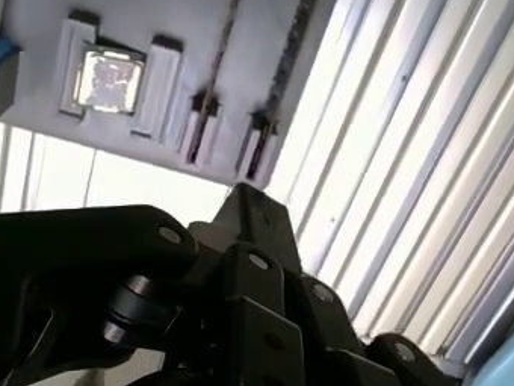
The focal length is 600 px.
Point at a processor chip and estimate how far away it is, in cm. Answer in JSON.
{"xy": [109, 79], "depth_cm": 33.2}
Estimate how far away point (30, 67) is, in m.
0.338
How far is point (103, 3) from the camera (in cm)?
32.0
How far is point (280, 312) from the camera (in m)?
0.106
